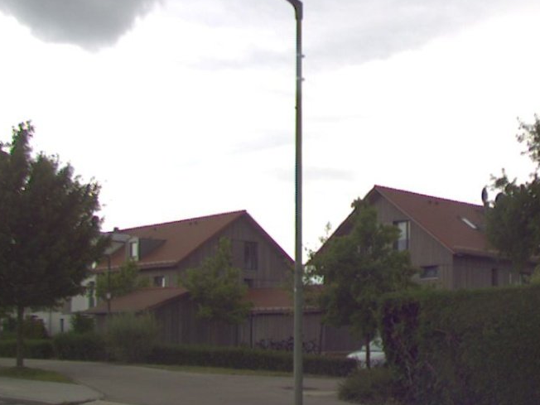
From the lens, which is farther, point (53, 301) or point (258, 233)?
point (258, 233)

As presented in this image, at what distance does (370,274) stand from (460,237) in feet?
87.1

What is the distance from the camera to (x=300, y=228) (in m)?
12.2

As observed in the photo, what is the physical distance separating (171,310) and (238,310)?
3.06 metres

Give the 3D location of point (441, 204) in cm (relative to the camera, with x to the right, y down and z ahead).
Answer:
(1127, 10, 5359)

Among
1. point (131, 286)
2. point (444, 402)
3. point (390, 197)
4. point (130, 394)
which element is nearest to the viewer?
point (444, 402)

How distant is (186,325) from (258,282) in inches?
1072

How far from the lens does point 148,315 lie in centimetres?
3508

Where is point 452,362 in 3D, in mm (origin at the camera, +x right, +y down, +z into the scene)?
(2854, 2419, 12529)

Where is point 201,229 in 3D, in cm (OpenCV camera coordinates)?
(-512, 208, 6525)

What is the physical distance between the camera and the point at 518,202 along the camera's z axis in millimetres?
17557

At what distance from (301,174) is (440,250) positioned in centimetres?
3537

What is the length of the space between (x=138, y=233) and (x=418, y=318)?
61510mm

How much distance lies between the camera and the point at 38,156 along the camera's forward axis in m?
26.4

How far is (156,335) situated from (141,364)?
1.18 meters

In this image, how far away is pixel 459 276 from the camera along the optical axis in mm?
45937

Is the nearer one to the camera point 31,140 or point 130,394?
point 130,394

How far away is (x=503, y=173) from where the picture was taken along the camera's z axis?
19.5 m

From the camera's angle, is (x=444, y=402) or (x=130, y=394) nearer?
(x=444, y=402)

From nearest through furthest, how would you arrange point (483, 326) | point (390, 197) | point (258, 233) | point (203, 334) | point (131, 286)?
point (483, 326), point (203, 334), point (131, 286), point (390, 197), point (258, 233)

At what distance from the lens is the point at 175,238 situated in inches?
2605

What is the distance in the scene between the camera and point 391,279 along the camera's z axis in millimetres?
23351

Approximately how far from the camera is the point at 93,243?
84.0ft
